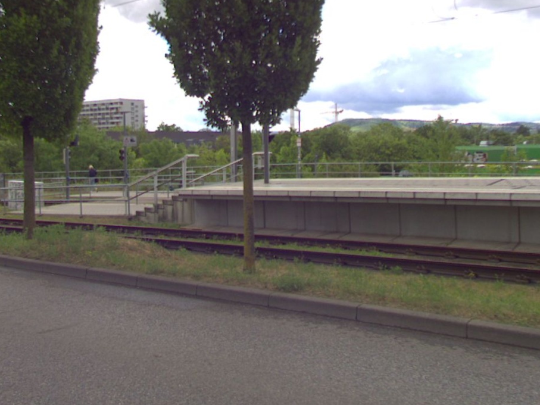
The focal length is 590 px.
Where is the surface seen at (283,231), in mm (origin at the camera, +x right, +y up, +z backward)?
(291, -662, -14559)

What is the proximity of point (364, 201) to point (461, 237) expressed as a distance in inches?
85.9

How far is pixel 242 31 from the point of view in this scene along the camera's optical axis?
24.8 feet

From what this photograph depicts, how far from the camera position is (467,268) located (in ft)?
31.9

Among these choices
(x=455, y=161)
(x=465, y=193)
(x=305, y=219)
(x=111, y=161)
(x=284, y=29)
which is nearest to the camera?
(x=284, y=29)

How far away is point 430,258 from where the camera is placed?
11.3 meters

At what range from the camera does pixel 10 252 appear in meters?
9.32

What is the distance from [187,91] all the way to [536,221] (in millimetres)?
7529

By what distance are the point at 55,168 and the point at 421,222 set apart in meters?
37.2

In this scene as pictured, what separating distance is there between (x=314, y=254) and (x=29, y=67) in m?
6.25

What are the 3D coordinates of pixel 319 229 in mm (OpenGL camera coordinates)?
(1156, -592, -14453)

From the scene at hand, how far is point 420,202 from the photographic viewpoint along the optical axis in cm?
1302

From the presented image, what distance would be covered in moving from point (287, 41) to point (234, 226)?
8525 mm

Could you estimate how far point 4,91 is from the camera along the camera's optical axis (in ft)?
34.3

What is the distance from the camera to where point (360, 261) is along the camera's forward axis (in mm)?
10675

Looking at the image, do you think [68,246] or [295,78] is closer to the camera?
[295,78]

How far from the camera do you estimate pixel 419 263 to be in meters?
10.1

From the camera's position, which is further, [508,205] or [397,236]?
[397,236]

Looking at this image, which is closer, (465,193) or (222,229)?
(465,193)

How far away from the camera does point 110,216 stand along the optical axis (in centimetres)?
1845

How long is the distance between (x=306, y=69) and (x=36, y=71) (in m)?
5.45

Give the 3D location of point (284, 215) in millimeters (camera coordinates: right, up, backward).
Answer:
(339, -301, -14970)

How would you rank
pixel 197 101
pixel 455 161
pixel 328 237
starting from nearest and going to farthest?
pixel 197 101, pixel 328 237, pixel 455 161
